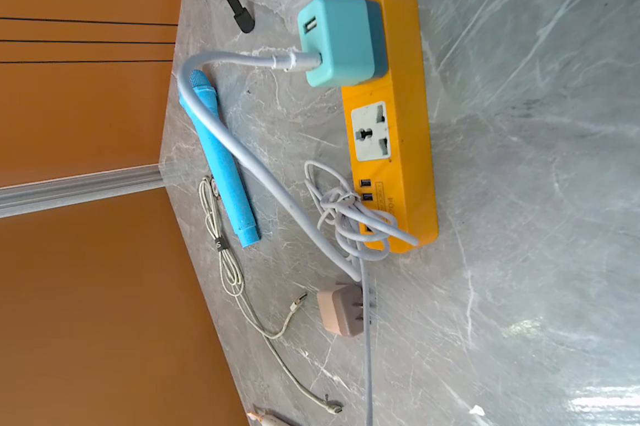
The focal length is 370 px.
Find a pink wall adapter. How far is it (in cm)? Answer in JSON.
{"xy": [341, 311], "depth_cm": 34.2}
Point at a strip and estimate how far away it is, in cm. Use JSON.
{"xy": [390, 116], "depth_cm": 23.5}
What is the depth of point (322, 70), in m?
0.21
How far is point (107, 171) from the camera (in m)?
0.87
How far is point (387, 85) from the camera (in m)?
0.23
